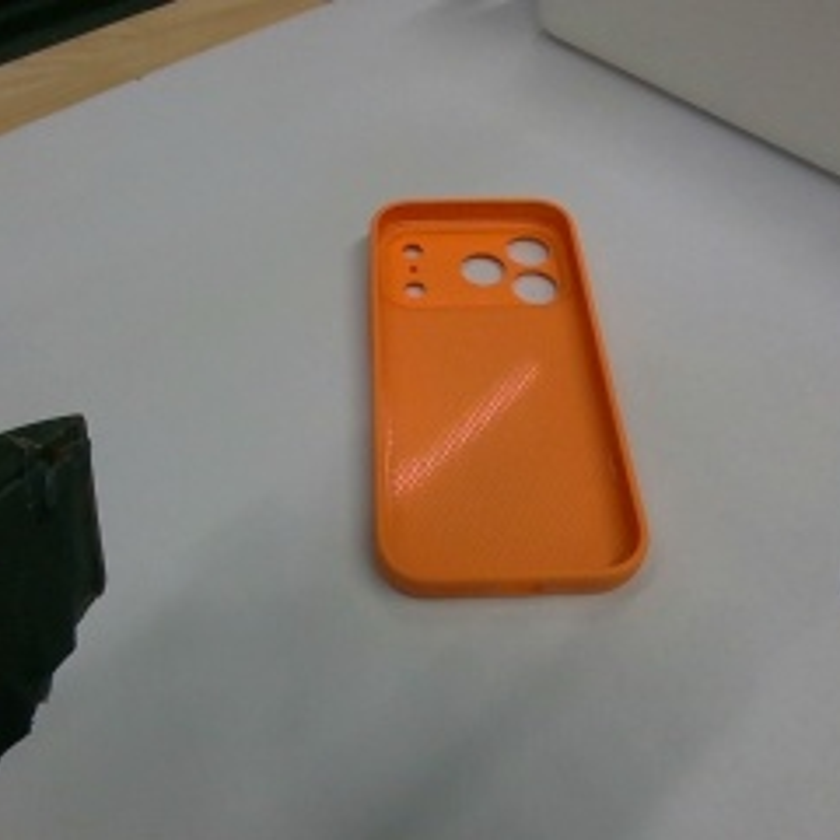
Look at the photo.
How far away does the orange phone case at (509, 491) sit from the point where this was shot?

22.5 centimetres.

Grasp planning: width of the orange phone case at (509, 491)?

7.5 centimetres.

